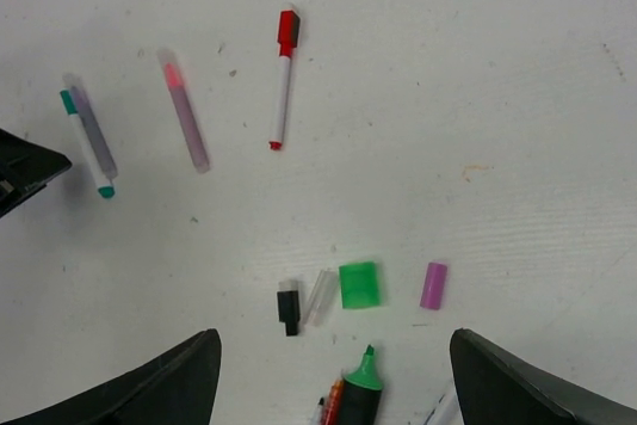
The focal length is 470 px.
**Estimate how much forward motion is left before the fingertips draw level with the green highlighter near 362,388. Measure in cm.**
About 5.6 cm along the axis.

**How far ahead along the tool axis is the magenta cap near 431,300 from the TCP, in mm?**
The magenta cap near 431,300: 98 mm.

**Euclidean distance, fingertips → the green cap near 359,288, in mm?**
About 176 mm from the green cap near 359,288.

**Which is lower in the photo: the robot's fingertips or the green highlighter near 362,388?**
In the photo, the green highlighter near 362,388 appears lower than the robot's fingertips.

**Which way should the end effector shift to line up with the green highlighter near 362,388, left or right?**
I'd say right.

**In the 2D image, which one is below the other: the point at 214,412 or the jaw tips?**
In the 2D image, the point at 214,412 is below the jaw tips.

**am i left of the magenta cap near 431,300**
yes

